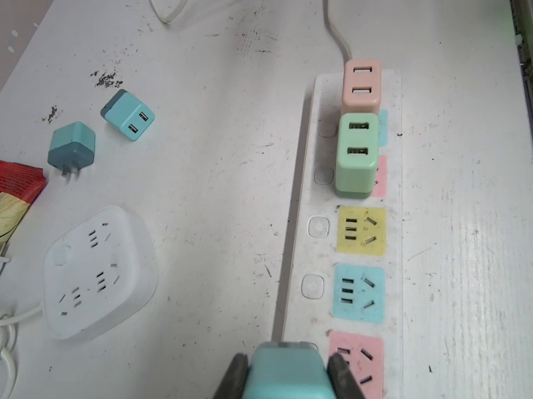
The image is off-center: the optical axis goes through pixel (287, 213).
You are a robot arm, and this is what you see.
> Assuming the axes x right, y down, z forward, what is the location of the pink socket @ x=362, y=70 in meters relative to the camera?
(0.054, -0.092, 0.193)
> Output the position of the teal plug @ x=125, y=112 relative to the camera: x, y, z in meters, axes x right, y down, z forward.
(-0.184, -0.104, 0.311)
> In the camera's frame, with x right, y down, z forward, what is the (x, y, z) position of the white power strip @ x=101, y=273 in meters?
(-0.164, 0.053, 0.241)
